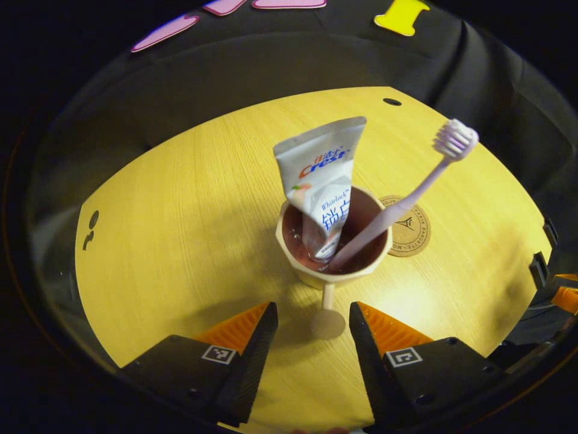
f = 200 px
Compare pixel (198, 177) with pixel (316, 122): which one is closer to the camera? Pixel (198, 177)
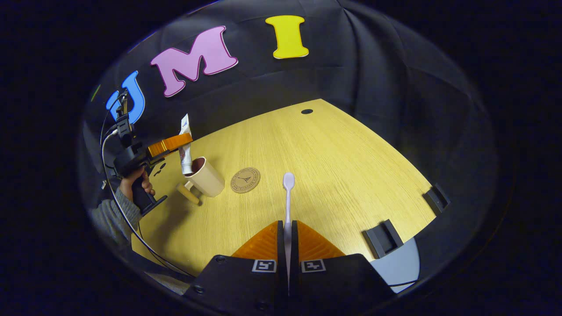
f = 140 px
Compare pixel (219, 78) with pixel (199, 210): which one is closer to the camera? Pixel (199, 210)
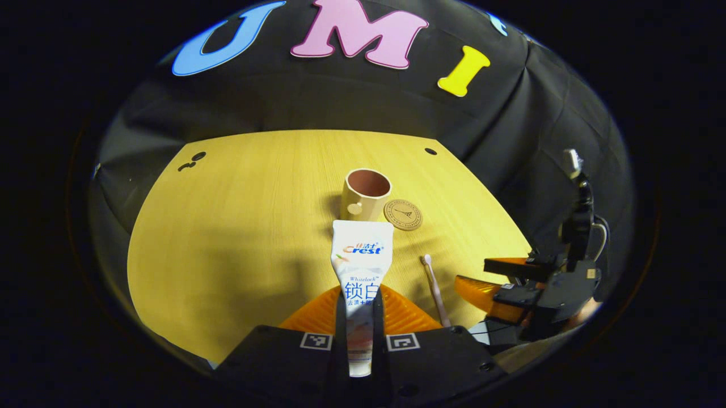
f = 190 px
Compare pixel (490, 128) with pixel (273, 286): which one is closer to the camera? Pixel (273, 286)
